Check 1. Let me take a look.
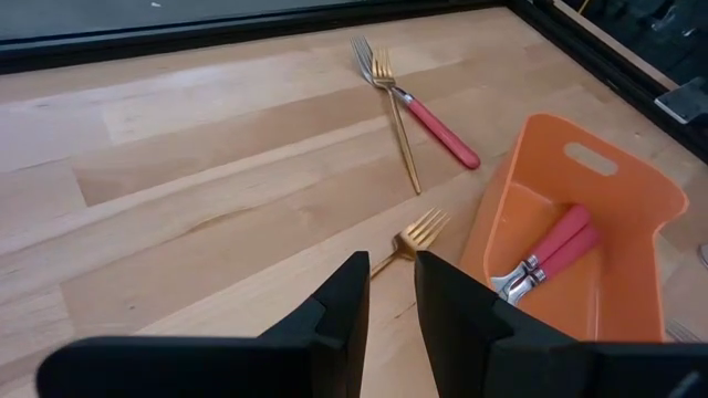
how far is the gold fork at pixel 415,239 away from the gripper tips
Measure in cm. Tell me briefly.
Something like 17.3 cm.
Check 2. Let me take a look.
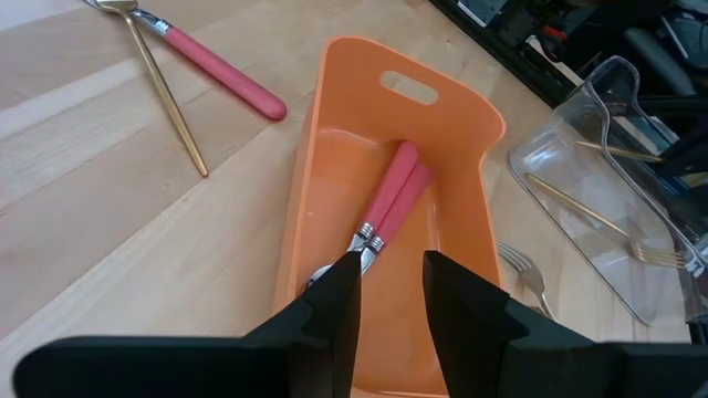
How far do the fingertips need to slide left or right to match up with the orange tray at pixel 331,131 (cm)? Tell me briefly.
From here, 3.1 cm to the left.
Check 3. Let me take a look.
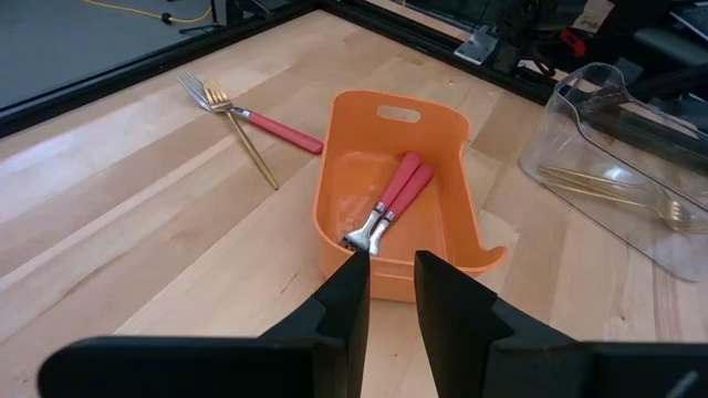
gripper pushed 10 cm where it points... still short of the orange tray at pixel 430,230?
yes
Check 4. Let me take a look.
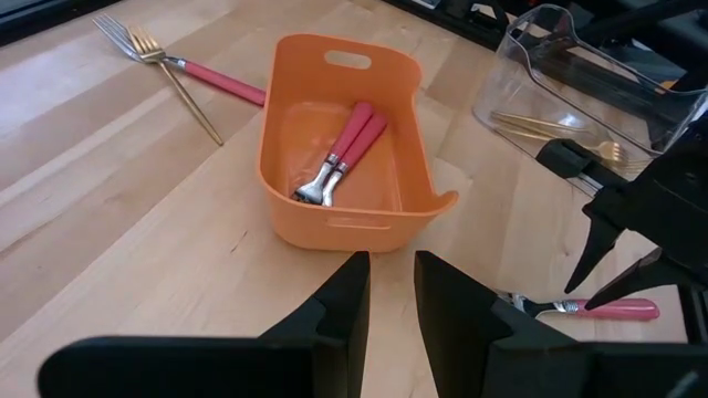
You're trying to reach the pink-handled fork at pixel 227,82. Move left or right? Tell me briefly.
left
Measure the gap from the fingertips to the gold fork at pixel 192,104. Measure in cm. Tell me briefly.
About 32.8 cm straight-line.
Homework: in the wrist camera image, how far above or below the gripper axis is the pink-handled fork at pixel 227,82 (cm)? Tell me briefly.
4.6 cm up in the wrist view.
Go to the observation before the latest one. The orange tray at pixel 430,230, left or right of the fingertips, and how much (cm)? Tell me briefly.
6.2 cm to the right, roughly.
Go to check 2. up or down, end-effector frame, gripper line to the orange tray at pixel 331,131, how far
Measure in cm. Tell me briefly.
Go 1.2 cm up.
